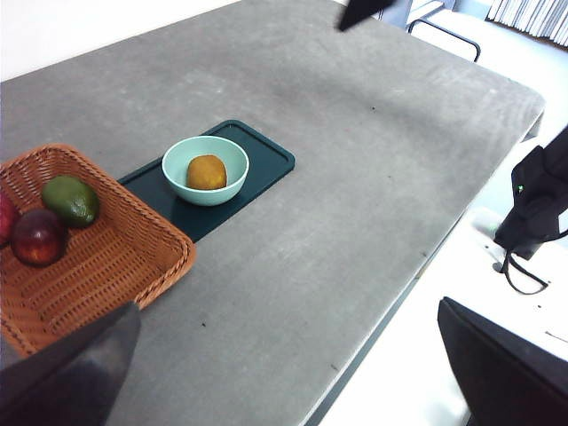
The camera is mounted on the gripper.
Please tell me how long the green fruit at pixel <70, 200> is. Round it. Answer in a sentence.
Answer:
The real-world length of the green fruit at pixel <70, 200> comes to approximately 7 cm.
What's the actual width across the small oval orange-brown fruit at pixel <205, 170>? Round it. Answer in a sentence.
Answer:
The estimated width of the small oval orange-brown fruit at pixel <205, 170> is 5 cm.
How wide do my fingers need to spread to hold the green fruit at pixel <70, 200>? Round it. Answer in a sentence.
Answer:
The green fruit at pixel <70, 200> is approximately 5 cm in width.
Could you work out the distance between the small oval orange-brown fruit at pixel <205, 170> and the red fruit at pixel <37, 236>? Round it. Answer in a sentence.
Answer:
The distance from the small oval orange-brown fruit at pixel <205, 170> to the red fruit at pixel <37, 236> is 22 cm.
